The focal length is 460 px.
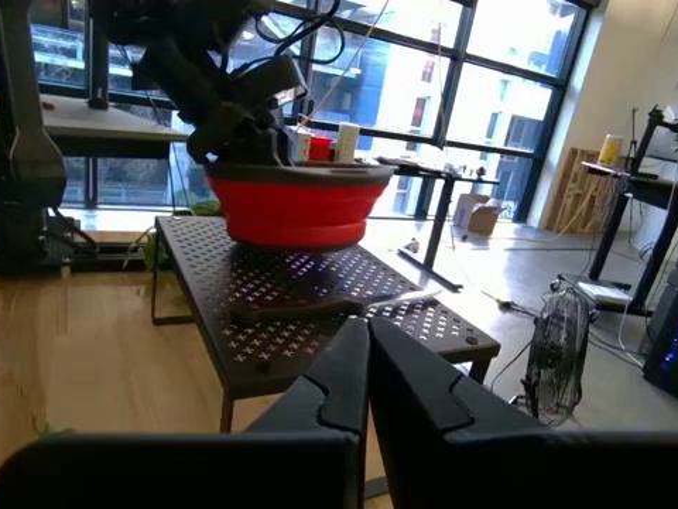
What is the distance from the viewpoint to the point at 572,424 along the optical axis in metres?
1.945

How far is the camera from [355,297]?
1.279ft

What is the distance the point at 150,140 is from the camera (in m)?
1.051

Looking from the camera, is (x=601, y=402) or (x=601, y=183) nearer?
(x=601, y=402)

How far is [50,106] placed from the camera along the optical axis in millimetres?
1127

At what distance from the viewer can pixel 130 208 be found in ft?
10.913

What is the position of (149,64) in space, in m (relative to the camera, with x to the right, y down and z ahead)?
(-0.174, -0.174, 0.415)

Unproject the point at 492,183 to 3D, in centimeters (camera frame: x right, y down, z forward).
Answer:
(98.9, -46.1, 299.5)

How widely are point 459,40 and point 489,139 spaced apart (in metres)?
1.042

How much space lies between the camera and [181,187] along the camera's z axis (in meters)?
3.459

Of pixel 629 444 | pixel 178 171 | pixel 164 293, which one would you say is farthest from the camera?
pixel 178 171

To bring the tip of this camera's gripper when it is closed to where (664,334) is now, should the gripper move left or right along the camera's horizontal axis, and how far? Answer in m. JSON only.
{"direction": "right", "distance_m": 1.660}

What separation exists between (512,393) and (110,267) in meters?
1.848

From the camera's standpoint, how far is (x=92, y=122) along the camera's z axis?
104.1 centimetres

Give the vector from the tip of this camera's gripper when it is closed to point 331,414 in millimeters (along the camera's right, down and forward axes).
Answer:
(-9, 3, -47)

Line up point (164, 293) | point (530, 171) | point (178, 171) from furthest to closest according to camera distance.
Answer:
1. point (530, 171)
2. point (178, 171)
3. point (164, 293)

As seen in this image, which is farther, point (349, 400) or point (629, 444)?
point (349, 400)

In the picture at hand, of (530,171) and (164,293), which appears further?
(530,171)

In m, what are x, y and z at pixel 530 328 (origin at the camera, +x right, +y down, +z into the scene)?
(1.119, 0.435, 2.711)

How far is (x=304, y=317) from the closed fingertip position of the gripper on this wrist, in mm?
238

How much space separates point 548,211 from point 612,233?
1.890 metres

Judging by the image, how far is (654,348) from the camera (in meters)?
2.412

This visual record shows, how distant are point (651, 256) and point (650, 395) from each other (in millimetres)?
967

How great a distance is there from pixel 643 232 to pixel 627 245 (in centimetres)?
21.5

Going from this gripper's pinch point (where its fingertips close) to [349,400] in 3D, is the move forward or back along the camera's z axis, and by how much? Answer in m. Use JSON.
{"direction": "back", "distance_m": 0.043}

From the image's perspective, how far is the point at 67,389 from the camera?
0.424 meters

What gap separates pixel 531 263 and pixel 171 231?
155.89 inches
